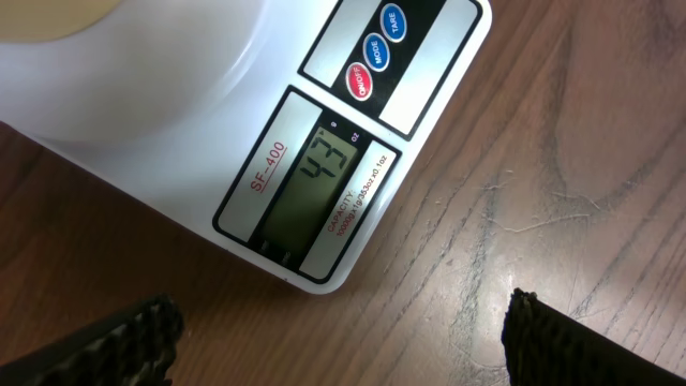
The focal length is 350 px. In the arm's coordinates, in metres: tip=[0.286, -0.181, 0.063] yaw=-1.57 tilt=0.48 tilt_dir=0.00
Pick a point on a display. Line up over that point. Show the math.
Display: at (292, 228)
Spot straight below the gripper: (343, 274)
Gap right in the image ≈ -0.021 m
Gap up in the image ≈ 0.020 m
Image right, in the arm's axes = (cos(yaw), sin(yaw)) = (cos(-1.57), sin(-1.57)) = (0.001, -1.000)
Image up, in the arm's axes = (-sin(yaw), cos(yaw)) = (1.000, 0.001)
Move = gap right × image right + gap up × image up = -0.021 × (0.001, -1.000) + 0.020 × (1.000, 0.001) = (0.020, 0.021) m
Target = tip + move = (0.286, -0.181) + (0.020, 0.021) = (0.306, -0.160) m
Length of the move = √(0.020² + 0.021²) = 0.029 m
Lined up before the move (within 0.02 m)? 0.029 ≥ 0.02, so no
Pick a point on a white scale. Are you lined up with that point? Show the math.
White scale: at (249, 108)
Spot straight below the gripper: (343, 274)
Gap right in the image ≈ -0.039 m
Gap up in the image ≈ 0.070 m
Image right, in the arm's axes = (cos(yaw), sin(yaw)) = (cos(-1.57), sin(-1.57)) = (0.001, -1.000)
Image up, in the arm's axes = (-sin(yaw), cos(yaw)) = (1.000, 0.001)
Move = gap right × image right + gap up × image up = -0.039 × (0.001, -1.000) + 0.070 × (1.000, 0.001) = (0.070, 0.039) m
Target = tip + move = (0.286, -0.181) + (0.070, 0.039) = (0.356, -0.142) m
Length of the move = √(0.070² + 0.039²) = 0.080 m
Lined up (within 0.02 m)? 0.080 ≥ 0.02, so no
